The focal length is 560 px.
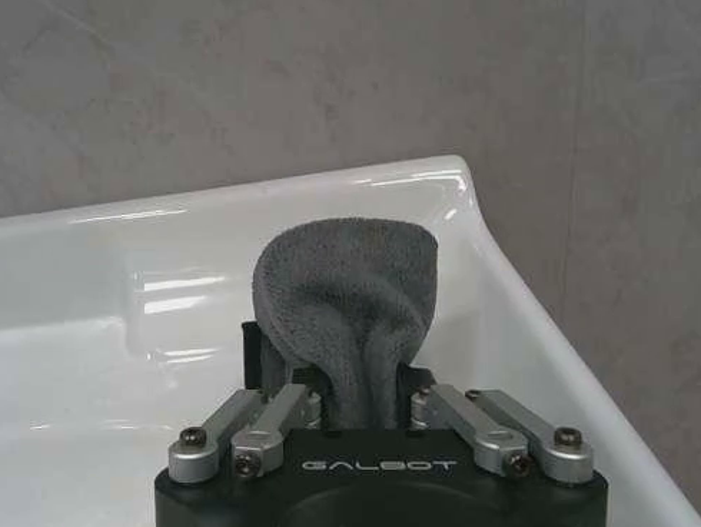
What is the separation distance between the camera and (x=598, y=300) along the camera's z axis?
421 millimetres

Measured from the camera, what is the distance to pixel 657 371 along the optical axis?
1.515 feet

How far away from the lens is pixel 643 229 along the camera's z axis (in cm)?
39.3

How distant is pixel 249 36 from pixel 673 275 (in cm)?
34.2

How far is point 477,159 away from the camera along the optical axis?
35.3 cm

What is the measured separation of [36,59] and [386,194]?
0.676ft

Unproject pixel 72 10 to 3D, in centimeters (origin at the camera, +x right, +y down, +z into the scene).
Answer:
(-14.6, -13.2, 28.1)

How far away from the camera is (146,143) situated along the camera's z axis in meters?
0.320

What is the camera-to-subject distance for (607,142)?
35.7cm

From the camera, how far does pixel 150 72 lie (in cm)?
30.2

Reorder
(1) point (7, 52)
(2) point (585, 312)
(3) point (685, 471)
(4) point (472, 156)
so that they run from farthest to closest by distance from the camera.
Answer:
(3) point (685, 471)
(2) point (585, 312)
(4) point (472, 156)
(1) point (7, 52)

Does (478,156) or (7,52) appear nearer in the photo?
(7,52)

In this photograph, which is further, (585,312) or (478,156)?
(585,312)

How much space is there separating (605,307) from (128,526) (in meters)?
0.353

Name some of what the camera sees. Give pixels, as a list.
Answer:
- towel (346, 298)

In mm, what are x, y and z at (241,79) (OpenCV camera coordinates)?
(-62, -104, 310)

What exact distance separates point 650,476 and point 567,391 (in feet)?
0.138

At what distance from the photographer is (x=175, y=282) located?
0.322 m
